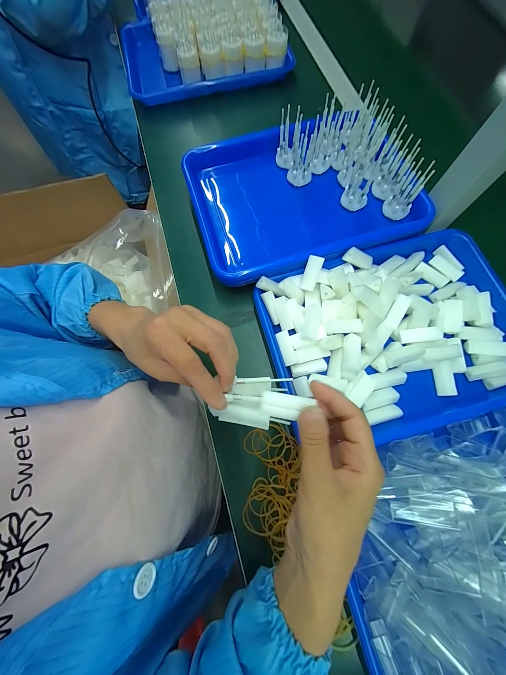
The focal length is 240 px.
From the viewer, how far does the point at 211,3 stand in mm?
474

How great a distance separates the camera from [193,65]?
45.8cm

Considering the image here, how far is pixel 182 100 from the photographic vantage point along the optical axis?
1.607 feet

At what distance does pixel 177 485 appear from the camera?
260 mm

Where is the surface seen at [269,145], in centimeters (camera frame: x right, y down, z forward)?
(2.7, -31.7, 39.8)

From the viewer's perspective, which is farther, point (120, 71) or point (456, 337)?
point (120, 71)

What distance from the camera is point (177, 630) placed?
0.250 m

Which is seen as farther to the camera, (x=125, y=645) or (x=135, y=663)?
(x=135, y=663)

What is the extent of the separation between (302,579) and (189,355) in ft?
0.572

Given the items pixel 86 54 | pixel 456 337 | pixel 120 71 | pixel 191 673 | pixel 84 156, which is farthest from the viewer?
pixel 84 156

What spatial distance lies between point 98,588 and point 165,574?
0.064 m

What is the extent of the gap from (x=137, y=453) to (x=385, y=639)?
29.4cm

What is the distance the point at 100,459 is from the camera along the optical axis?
0.646ft

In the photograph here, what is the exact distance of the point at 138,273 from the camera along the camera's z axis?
0.611m

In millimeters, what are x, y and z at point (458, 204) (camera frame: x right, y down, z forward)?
(284, -185, 334)

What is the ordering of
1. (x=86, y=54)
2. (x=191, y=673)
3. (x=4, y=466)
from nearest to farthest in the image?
(x=4, y=466), (x=191, y=673), (x=86, y=54)

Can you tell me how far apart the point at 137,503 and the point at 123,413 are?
7.7 centimetres

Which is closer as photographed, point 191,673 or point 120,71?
point 191,673

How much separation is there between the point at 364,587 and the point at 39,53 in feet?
4.220

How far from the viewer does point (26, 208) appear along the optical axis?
539 mm

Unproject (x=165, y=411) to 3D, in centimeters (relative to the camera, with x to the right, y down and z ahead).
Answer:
(-10.1, 8.5, 27.9)

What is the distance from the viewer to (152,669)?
0.203 metres

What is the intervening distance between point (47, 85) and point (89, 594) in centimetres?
114.4
